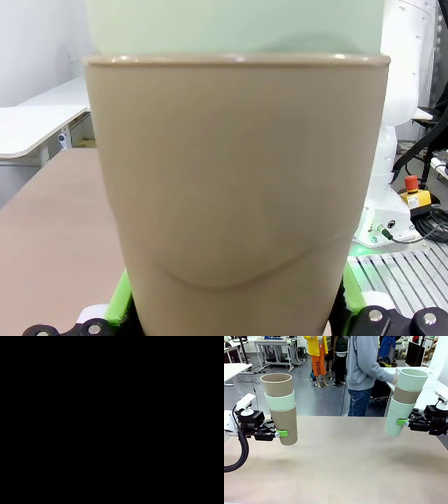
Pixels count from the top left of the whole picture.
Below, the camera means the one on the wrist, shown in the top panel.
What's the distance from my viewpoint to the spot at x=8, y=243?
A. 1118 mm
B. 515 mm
B.
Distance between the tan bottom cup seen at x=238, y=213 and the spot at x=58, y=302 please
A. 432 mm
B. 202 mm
A.
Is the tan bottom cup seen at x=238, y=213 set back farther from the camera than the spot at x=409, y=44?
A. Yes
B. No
B.
